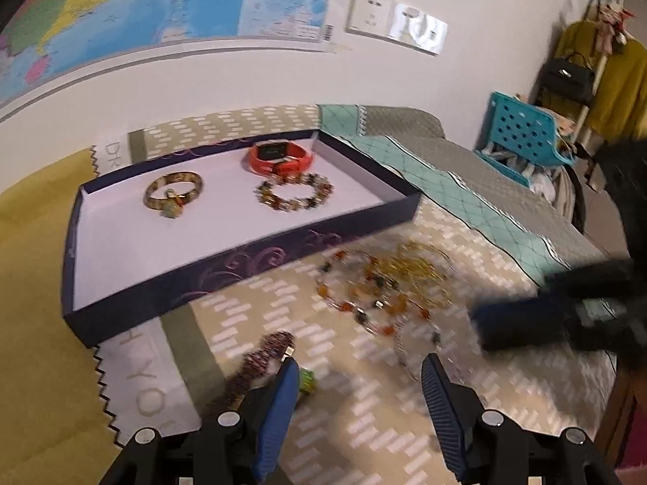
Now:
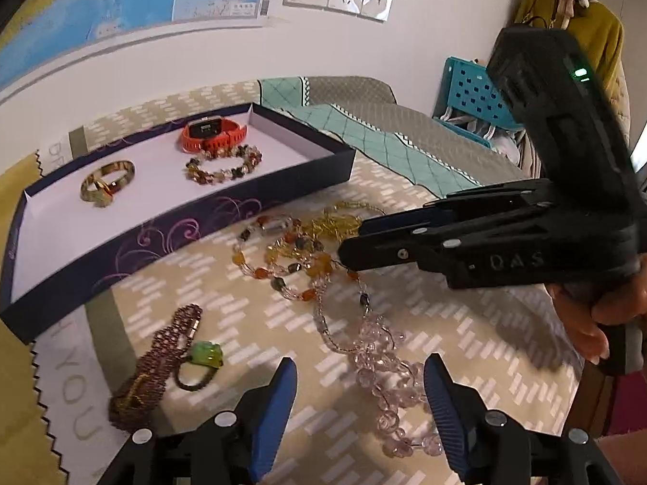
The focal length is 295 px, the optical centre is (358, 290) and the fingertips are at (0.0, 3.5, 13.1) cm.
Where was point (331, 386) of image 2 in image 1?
[410, 412]
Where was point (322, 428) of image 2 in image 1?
[401, 447]
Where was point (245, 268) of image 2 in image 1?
[330, 301]
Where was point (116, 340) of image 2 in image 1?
[199, 357]
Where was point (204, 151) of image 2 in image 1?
[275, 175]
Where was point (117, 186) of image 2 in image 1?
[187, 198]
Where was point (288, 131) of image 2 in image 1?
[354, 164]
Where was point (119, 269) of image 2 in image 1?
[202, 288]
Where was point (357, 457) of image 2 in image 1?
[429, 472]
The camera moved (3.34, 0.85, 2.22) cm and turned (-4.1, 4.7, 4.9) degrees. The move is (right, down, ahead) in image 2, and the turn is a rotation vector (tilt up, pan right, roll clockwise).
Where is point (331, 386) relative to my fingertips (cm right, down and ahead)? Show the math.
Match in image 1: (410, 412)
Lens distortion: too large to triangulate
Depth ~ 13.2 cm
Right of the camera ~ -1.3 cm
Down from the camera ~ 4.5 cm
Offset = (right, down, depth) - fingertips = (-1.3, 4.5, 13.2) - (0.0, 3.5, 13.1) = (-1.3, 1.0, 0.1) cm
Between the fingers? maybe
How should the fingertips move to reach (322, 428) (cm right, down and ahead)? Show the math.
Match in image 1: (401, 447)
Lens distortion: too large to triangulate
Depth ~ 11.8 cm
Right of the camera ~ -1.6 cm
Down from the camera ~ 6.0 cm
Offset = (right, down, depth) - fingertips = (-1.6, 6.0, 11.8) - (0.0, 3.5, 13.1) = (-1.6, 2.5, -1.3) cm
Between the fingers? no
